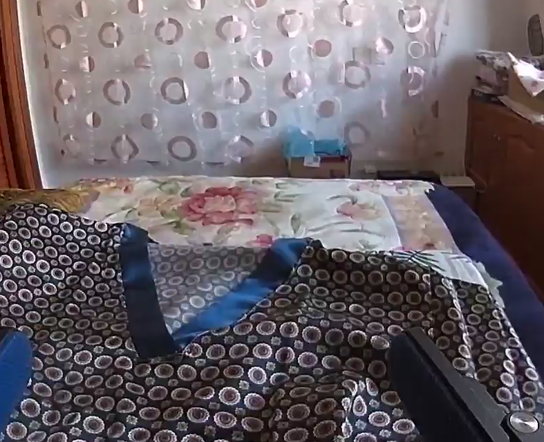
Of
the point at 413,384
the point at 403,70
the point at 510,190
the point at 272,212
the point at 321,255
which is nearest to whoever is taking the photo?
the point at 413,384

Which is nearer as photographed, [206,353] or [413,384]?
[413,384]

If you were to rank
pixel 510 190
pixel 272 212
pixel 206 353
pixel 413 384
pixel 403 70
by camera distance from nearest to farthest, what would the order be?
pixel 413 384
pixel 206 353
pixel 272 212
pixel 510 190
pixel 403 70

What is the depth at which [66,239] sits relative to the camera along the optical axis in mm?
468

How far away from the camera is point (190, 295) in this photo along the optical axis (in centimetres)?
41.3

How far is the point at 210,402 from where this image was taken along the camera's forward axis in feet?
0.933

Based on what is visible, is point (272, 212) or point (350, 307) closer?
point (350, 307)

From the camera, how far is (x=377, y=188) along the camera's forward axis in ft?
4.824

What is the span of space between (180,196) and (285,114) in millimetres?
908

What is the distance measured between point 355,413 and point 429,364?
0.195m

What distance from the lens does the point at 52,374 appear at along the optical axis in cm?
30.1

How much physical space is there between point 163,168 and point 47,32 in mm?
1009

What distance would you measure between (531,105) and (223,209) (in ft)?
4.296

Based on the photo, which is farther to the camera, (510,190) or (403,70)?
(403,70)

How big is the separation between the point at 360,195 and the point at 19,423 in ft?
4.176

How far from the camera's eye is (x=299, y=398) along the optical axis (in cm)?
27.6

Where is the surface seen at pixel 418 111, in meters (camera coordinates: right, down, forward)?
(0.755, -0.545, 2.050)

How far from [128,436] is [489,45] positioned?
2324mm

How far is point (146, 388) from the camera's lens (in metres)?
0.297

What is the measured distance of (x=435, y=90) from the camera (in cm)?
200.8

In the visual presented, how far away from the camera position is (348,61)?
198.7cm

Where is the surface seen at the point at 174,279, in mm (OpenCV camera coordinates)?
(-101, 61, 441)

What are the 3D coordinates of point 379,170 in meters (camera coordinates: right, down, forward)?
(0.552, -0.251, 2.136)
